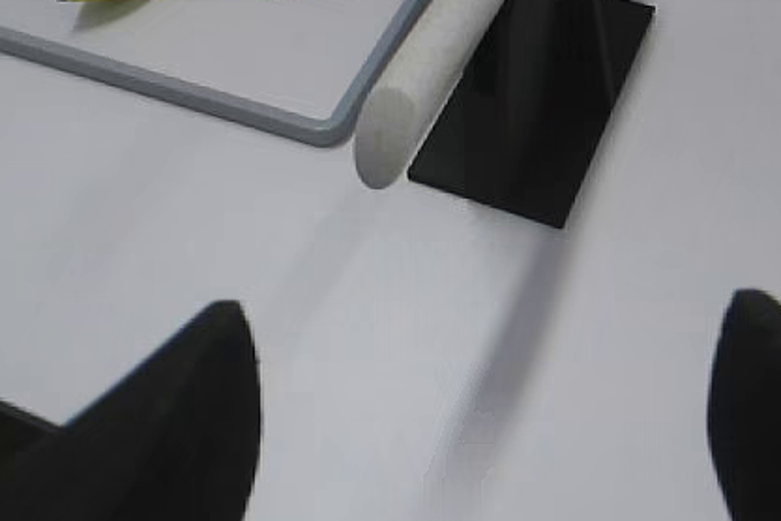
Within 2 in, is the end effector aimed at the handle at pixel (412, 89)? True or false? True.
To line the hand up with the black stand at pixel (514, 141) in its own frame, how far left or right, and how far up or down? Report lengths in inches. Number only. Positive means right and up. 0.6, -3.0
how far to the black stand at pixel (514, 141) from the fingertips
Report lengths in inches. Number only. 11.0
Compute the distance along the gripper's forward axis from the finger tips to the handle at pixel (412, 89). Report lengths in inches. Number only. 5.8
